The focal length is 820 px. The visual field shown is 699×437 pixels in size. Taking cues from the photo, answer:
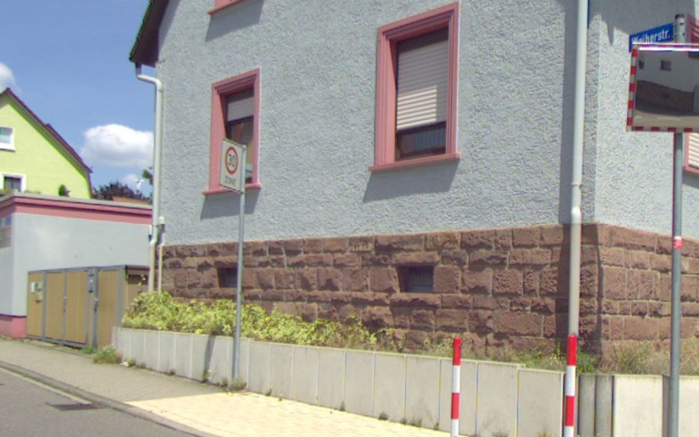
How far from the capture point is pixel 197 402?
964 centimetres

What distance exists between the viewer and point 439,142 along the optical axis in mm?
9947

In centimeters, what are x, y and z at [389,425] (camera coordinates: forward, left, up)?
(816, -41, -202)

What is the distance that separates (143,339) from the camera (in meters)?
13.1

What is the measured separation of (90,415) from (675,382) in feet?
19.8

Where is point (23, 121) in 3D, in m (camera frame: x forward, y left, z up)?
(44.20, 16.93, 4.78)

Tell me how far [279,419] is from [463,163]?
3.43m

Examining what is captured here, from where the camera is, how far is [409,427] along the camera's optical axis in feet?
26.4

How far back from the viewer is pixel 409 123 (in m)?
10.4

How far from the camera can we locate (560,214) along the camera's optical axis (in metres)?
8.34

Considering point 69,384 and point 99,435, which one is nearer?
point 99,435

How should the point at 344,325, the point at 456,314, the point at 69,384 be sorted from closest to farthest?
the point at 456,314 → the point at 344,325 → the point at 69,384

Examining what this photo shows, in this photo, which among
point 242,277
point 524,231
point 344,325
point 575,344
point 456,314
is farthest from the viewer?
point 242,277

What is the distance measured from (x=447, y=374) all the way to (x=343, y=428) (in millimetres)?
1162

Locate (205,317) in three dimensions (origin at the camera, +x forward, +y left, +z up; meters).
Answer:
(12.57, 2.19, -1.46)

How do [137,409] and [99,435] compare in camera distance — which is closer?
[99,435]

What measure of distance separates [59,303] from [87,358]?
136 inches

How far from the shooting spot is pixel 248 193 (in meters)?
12.6

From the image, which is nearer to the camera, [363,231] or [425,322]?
[425,322]

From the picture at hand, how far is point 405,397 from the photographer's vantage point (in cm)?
851

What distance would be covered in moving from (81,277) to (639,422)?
40.1ft

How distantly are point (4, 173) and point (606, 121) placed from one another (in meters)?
40.7

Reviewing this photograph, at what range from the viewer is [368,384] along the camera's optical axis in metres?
8.96
